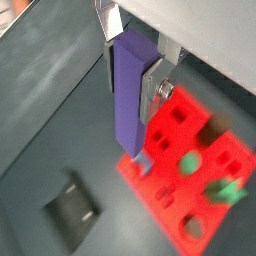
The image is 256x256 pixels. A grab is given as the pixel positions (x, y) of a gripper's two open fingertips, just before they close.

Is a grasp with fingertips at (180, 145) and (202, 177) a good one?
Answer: Yes

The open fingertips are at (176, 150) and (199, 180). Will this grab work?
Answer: Yes

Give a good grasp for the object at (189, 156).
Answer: [[179, 152], [195, 178]]

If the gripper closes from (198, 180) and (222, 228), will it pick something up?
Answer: No

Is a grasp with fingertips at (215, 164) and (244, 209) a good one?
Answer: Yes

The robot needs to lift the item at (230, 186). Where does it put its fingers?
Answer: [[214, 174], [232, 208]]

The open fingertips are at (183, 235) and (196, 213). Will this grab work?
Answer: Yes

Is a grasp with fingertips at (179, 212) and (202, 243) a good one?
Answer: Yes

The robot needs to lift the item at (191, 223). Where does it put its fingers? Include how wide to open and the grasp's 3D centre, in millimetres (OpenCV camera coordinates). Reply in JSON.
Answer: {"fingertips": [[187, 242], [195, 209]], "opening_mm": 52, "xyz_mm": [139, 153, 322]}

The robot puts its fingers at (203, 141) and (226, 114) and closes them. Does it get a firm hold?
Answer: Yes

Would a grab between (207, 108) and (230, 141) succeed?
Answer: Yes

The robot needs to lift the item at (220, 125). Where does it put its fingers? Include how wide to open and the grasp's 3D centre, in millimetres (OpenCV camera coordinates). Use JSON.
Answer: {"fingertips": [[202, 121], [227, 134]], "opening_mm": 49, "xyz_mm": [180, 0, 313]}

